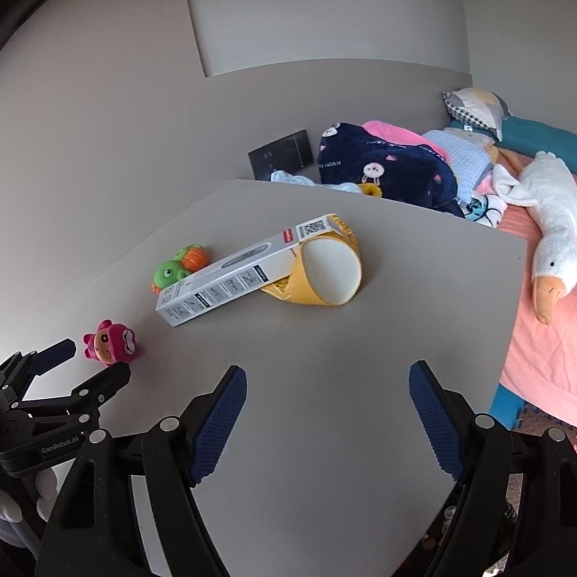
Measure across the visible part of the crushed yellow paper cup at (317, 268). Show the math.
Real span ≈ 5.6 cm
Opposite edges: (295, 249), (351, 297)
Span in pixels = sqrt((351 - 295)^2 + (297 - 249)^2) = 74 px
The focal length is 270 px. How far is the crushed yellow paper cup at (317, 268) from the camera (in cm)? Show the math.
Depth = focal length * real span / span in pixels = 270 * 5.6 / 74 = 20.4 cm
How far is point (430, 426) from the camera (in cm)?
8.8
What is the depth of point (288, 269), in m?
0.207
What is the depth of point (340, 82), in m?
0.569
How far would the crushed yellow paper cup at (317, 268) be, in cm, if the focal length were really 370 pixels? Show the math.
Depth = focal length * real span / span in pixels = 370 * 5.6 / 74 = 28.0 cm
